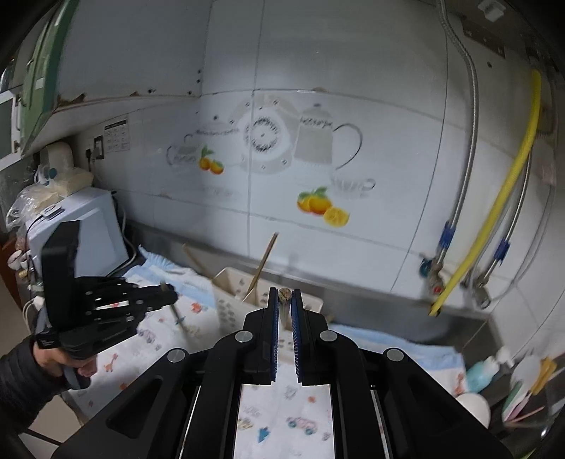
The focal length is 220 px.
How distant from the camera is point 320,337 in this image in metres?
0.078

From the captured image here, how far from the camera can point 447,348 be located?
358 mm

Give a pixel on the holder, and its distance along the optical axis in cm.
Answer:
(233, 286), 42.5 cm

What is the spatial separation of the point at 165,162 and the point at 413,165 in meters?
0.534

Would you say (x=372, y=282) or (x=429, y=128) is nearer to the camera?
(x=429, y=128)

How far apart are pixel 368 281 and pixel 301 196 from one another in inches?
8.85

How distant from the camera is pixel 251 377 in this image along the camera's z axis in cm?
6.4

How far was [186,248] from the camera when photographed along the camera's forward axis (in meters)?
0.528

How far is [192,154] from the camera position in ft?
1.387

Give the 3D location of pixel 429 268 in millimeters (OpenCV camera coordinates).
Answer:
(283, 53, 343)

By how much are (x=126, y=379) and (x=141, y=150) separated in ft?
1.834

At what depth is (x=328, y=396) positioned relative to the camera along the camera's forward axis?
324 mm

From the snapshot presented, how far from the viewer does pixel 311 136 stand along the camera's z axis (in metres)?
0.333

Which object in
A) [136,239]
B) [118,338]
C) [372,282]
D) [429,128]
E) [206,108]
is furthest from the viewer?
[136,239]

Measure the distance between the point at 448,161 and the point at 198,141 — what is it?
18.91 inches

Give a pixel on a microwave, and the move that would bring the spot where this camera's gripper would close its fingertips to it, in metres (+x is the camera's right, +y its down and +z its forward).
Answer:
[99,240], offset (-0.531, -0.037, 0.337)

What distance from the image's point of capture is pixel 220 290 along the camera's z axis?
14.20 inches

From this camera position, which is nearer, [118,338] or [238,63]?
[118,338]

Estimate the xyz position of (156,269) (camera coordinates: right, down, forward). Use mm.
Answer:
(-381, 90, 581)
